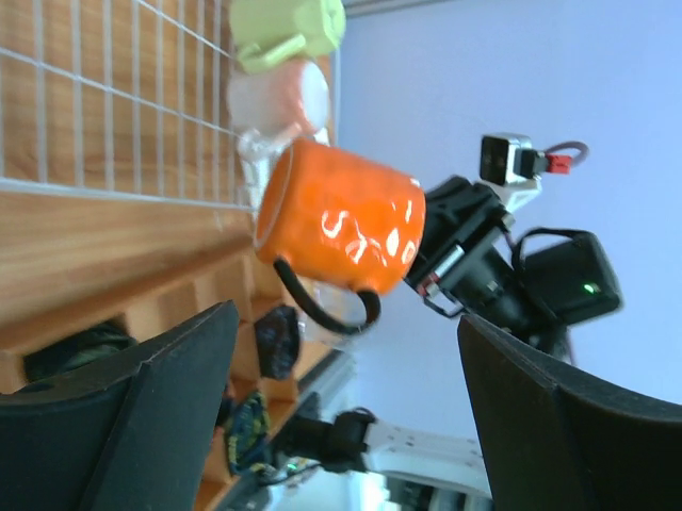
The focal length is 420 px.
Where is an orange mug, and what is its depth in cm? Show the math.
Location: (342, 217)
Endpoints: (306, 313), (364, 159)
Size in the image = √((364 - 306)² + (313 - 159)²) = 165 px
Physical size ≈ 10.0 cm
Distance = focal length · physical size / size in the image = 420 · 10.0 / 165 = 25.5 cm
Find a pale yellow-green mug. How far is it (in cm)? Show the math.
Location: (273, 31)
Endpoints: (232, 36), (342, 36)
Size in the image = 342 - 232 = 110 px
Physical size ≈ 12.3 cm
Distance = focal length · physical size / size in the image = 420 · 12.3 / 110 = 47.0 cm
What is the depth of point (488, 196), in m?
0.326
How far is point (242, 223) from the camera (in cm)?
57.3
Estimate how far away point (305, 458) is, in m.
0.678
